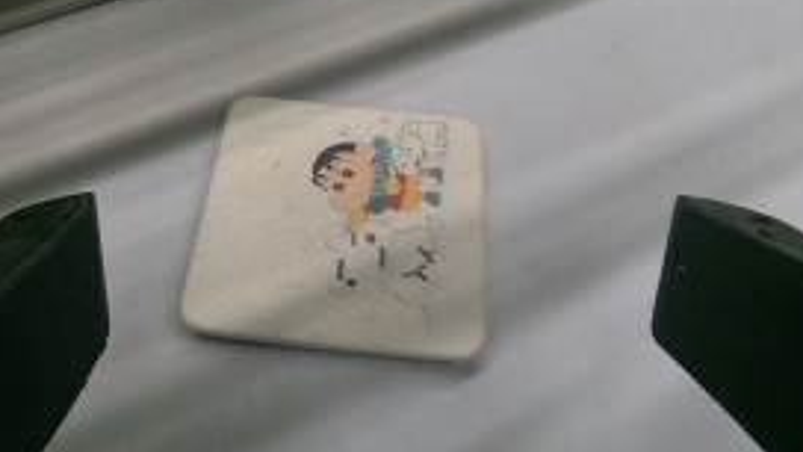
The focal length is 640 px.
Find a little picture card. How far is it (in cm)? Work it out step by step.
Position in the image: (338, 226)
Opposite edges: (201, 215), (486, 241)
Size in the image = sqrt((486 - 201)^2 + (241 - 215)^2) = 286 px
Physical size ≈ 6.0 cm
Depth = focal length * physical size / size in the image = 640 * 6.0 / 286 = 13.4 cm
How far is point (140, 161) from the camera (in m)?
0.146
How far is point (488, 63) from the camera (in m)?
0.162
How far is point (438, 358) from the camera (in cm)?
12.1
